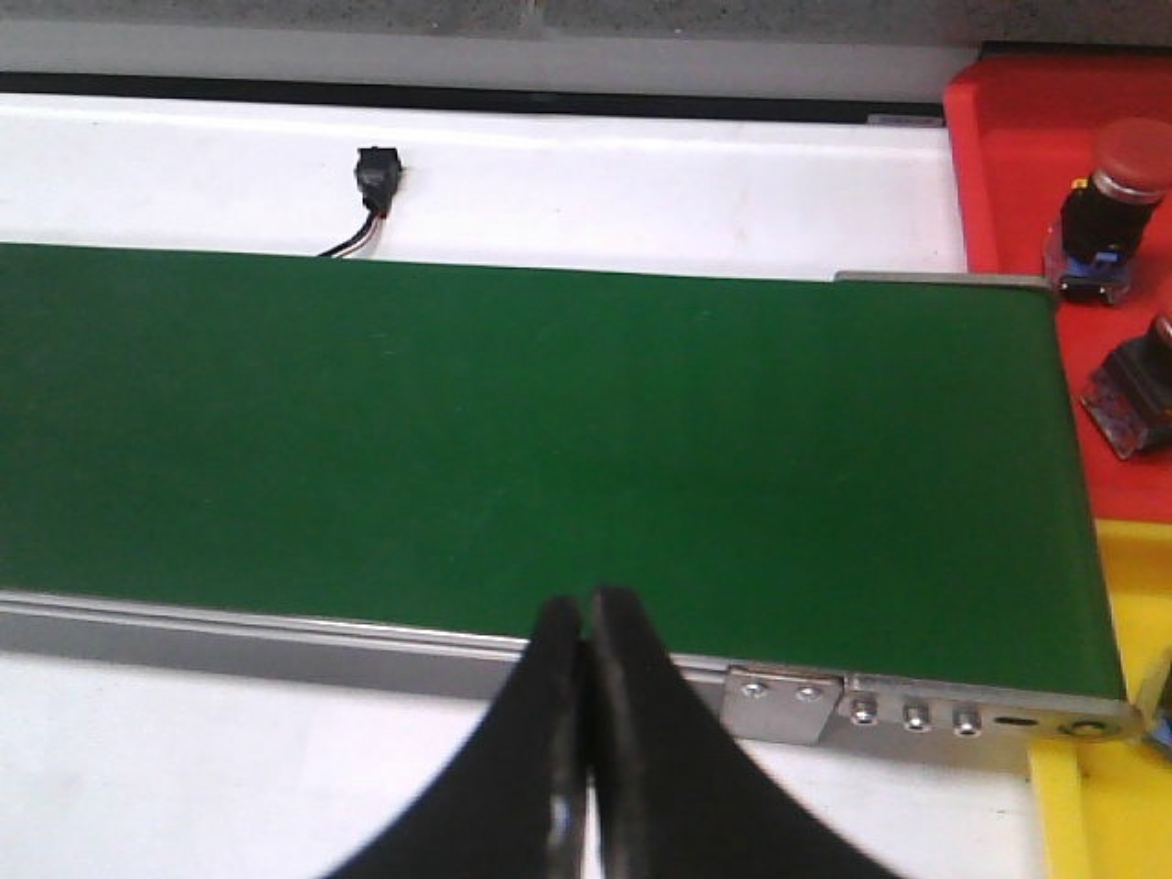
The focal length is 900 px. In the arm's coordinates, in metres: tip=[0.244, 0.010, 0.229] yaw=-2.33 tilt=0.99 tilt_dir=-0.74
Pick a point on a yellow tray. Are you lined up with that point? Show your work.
Yellow tray: pixel (1105, 795)
Going straight down, the gripper lands at: (623, 877)
Offset right in the picture: about 0.159 m
Offset up in the picture: about 0.031 m
Picture right, in the arm's axes = (cos(yaw), sin(yaw)) = (cos(-2.33), sin(-2.33)) = (-0.688, -0.725)
Picture up, in the arm's axes = (-sin(yaw), cos(yaw)) = (0.725, -0.688)
Move = offset right * picture right + offset up * picture up = 0.159 * (-0.688, -0.725) + 0.031 * (0.725, -0.688) = (-0.087, -0.137) m
Target = tip + move = (0.244, 0.010) + (-0.087, -0.137) = (0.157, -0.127) m
Distance to move = sqrt((-0.087)^2 + (-0.137)^2) = 0.162 m
Lined up (within 0.02 m)? 0.162 >= 0.02, so no
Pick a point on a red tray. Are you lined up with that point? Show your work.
Red tray: pixel (1028, 118)
Going straight down, the gripper lands at: (623, 877)
Offset right in the picture: about 0.218 m
Offset up in the picture: about 0.349 m
Picture right, in the arm's axes = (cos(yaw), sin(yaw)) = (cos(-2.33), sin(-2.33)) = (-0.688, -0.725)
Picture up, in the arm's axes = (-sin(yaw), cos(yaw)) = (0.725, -0.688)
Move = offset right * picture right + offset up * picture up = 0.218 * (-0.688, -0.725) + 0.349 * (0.725, -0.688) = (0.103, -0.398) m
Target = tip + move = (0.244, 0.010) + (0.103, -0.398) = (0.347, -0.388) m
Distance to move = sqrt(0.103^2 + (-0.398)^2) = 0.411 m
Lined up (within 0.02 m)? 0.411 >= 0.02, so no
